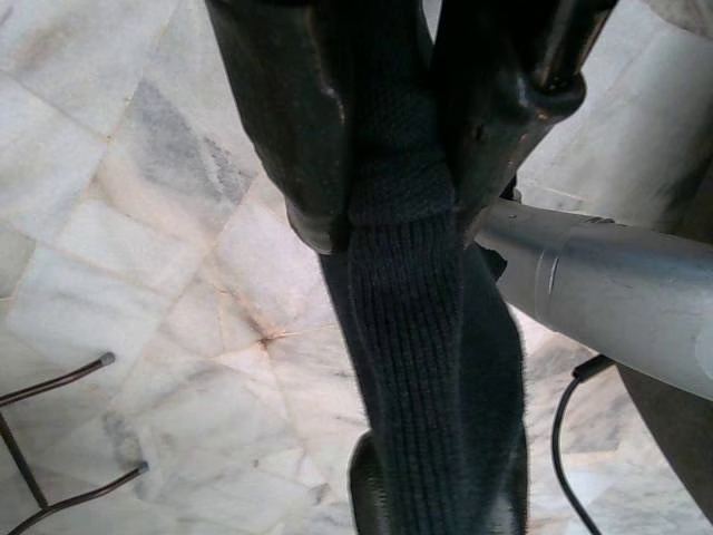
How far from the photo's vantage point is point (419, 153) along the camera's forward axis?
0.069 m

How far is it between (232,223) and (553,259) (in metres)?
0.597

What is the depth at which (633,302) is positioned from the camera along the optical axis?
237 mm

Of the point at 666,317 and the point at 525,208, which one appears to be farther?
the point at 525,208

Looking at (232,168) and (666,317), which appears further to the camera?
(232,168)

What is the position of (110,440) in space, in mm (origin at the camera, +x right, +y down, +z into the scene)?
(-520, 370, 930)

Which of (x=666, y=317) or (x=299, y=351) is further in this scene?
(x=299, y=351)

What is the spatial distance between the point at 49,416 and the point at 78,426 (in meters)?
0.057

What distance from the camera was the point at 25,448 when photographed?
2.997ft

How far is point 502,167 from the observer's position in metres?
0.071

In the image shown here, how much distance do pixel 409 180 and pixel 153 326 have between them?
34.47 inches

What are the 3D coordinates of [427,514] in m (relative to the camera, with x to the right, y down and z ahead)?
(0.010, 0.036, 0.065)

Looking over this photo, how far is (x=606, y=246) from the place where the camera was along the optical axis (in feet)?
0.851

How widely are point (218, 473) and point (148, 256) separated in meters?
0.530

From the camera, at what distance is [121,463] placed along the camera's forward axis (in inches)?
37.73

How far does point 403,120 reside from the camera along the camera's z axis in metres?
0.070

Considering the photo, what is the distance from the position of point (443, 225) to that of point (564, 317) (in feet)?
0.800

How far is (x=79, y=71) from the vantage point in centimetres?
66.1

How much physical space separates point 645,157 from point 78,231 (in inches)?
39.62

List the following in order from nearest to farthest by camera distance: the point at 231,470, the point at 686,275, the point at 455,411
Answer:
1. the point at 455,411
2. the point at 686,275
3. the point at 231,470

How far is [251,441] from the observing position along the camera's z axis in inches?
38.23

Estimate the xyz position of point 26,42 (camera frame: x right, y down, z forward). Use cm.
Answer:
(-48.0, -31.6, 64.2)

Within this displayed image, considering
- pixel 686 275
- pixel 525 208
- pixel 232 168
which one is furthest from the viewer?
pixel 232 168
